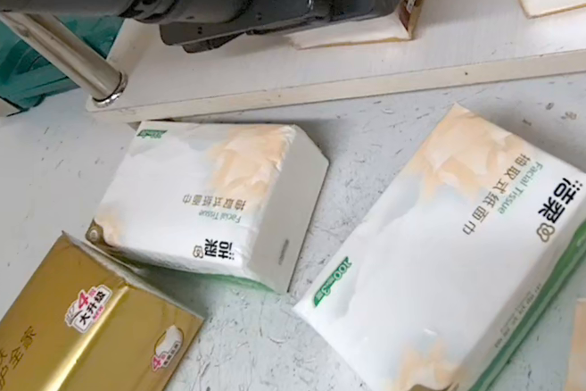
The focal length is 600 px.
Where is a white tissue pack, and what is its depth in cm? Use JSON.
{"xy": [210, 195], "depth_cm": 36.5}
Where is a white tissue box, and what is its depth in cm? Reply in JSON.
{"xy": [442, 278], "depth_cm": 28.0}
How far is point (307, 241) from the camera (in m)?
0.391
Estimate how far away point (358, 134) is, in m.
0.419
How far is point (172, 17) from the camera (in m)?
0.242
